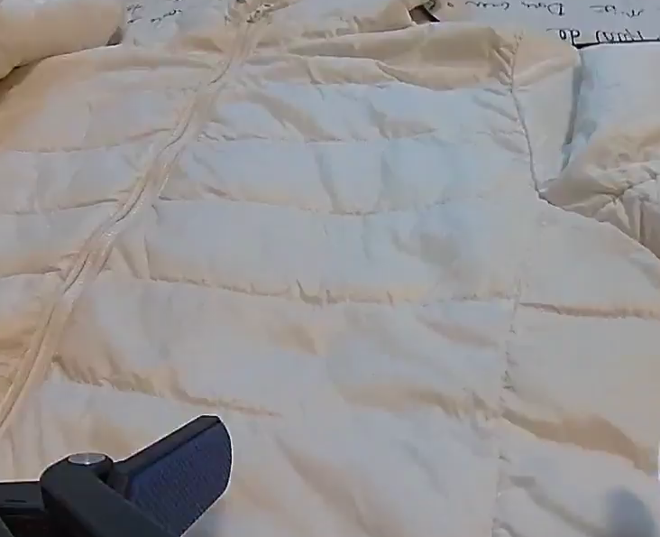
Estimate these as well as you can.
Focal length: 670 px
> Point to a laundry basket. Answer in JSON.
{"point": null}
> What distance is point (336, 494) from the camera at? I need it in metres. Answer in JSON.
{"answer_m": 0.199}
